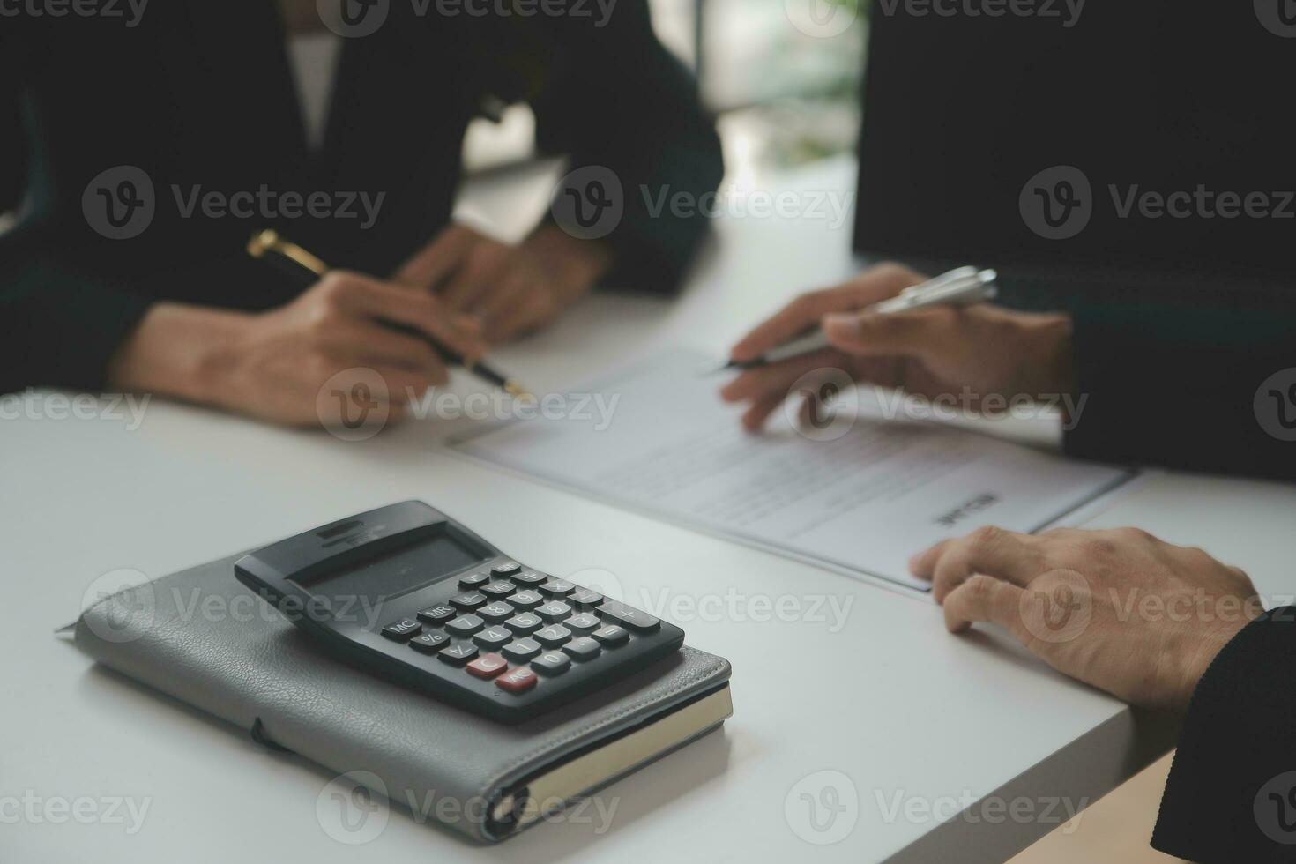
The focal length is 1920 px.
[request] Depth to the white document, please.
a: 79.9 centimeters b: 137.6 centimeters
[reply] a: 79.9 centimeters
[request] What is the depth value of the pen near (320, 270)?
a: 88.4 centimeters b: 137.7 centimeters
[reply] a: 88.4 centimeters
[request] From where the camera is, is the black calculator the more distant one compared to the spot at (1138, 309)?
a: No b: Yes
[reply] a: No
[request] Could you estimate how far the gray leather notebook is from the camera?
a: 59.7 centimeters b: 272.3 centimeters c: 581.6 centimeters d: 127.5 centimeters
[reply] a: 59.7 centimeters
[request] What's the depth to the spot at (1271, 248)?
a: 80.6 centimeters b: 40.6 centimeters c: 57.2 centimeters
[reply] a: 80.6 centimeters
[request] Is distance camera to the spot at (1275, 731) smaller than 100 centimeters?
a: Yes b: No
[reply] a: Yes
